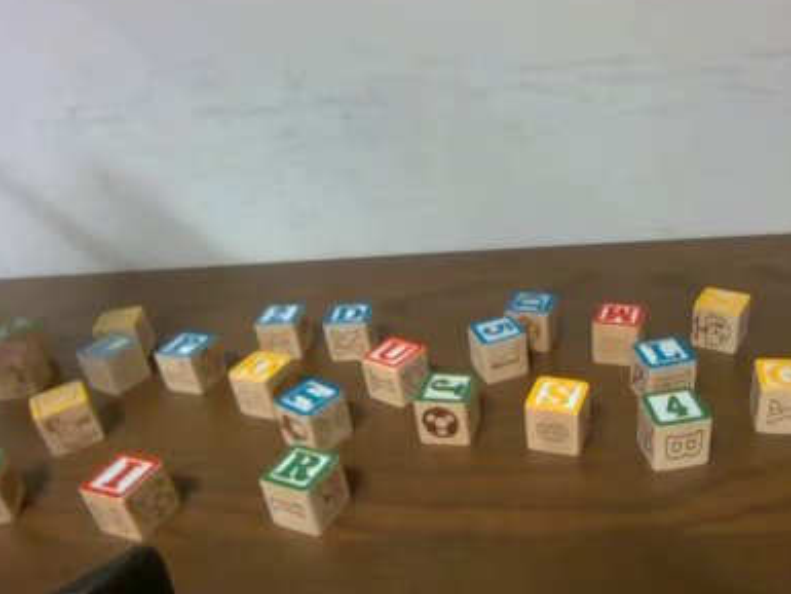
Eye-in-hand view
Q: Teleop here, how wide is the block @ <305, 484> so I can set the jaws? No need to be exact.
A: 4 centimeters
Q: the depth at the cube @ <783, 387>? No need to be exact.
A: Around 36 centimeters.
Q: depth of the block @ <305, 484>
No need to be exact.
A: About 32 centimeters.
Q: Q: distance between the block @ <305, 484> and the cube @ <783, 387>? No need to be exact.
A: I'd say 25 centimeters.
